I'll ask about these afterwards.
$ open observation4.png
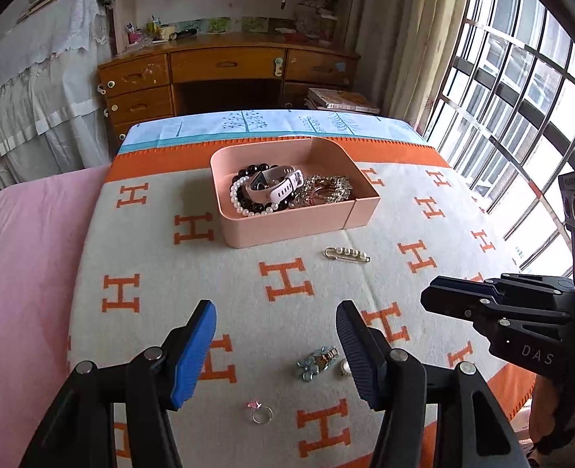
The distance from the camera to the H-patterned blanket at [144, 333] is nineteen centimetres.
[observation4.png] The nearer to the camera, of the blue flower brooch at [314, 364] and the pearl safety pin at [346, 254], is the blue flower brooch.
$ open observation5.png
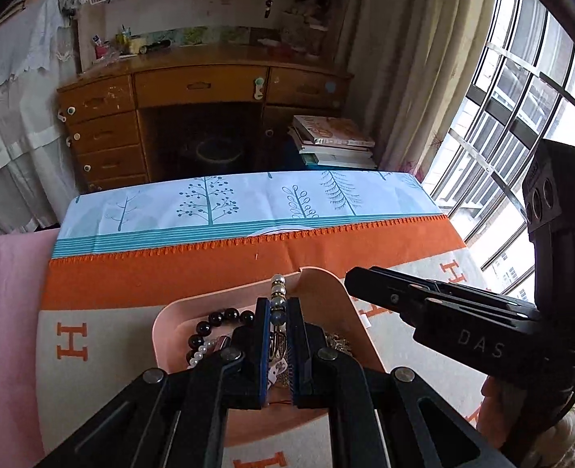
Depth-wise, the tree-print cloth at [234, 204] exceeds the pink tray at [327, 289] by ten centimetres.
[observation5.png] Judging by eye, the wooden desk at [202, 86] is seventy-five centimetres from the camera.
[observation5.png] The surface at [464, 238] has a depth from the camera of seventy-two centimetres.
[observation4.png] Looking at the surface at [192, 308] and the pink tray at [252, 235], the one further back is the pink tray at [252, 235].
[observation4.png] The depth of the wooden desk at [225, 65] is eighty-five centimetres.
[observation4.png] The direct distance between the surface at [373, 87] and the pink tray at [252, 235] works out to one hundred two centimetres.
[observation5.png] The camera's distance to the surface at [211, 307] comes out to twenty-two centimetres.
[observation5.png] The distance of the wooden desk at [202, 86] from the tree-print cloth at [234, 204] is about sixty-eight centimetres.
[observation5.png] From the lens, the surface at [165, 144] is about one hundred nine centimetres away.
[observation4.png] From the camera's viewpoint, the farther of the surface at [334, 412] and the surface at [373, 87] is the surface at [373, 87].
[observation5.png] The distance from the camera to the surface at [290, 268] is twenty-nine centimetres.
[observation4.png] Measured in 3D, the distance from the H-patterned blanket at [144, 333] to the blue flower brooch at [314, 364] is sixteen centimetres.
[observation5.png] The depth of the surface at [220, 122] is one hundred seventeen centimetres.
